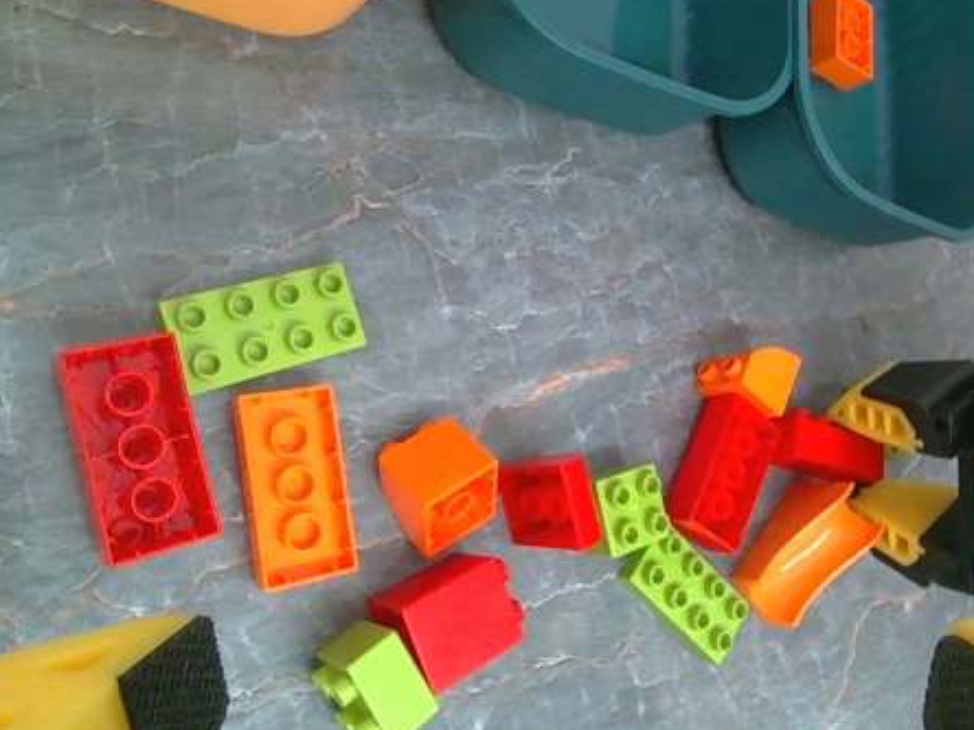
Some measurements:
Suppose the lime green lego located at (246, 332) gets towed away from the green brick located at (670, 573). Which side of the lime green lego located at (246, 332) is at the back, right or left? Right
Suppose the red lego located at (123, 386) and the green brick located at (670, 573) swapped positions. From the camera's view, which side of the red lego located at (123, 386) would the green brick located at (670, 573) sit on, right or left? Left
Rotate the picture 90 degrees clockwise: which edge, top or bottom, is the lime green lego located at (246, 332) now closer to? Top
